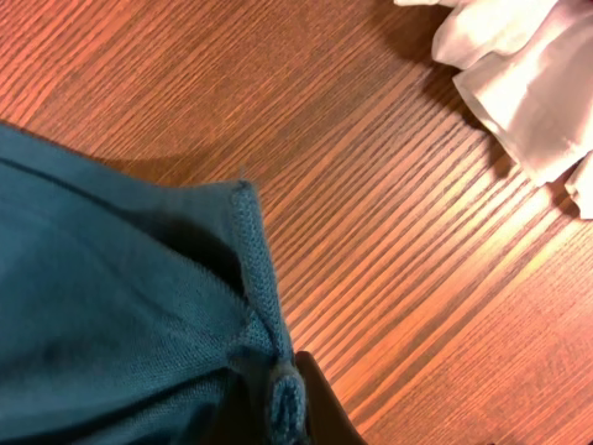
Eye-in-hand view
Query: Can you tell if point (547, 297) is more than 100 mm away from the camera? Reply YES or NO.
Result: YES
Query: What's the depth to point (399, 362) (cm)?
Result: 25.4 cm
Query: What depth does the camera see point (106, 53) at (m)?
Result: 0.194 m
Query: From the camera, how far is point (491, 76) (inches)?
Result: 7.9 in
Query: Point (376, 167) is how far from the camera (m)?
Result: 0.227 m
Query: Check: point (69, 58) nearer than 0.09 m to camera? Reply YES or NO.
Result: NO
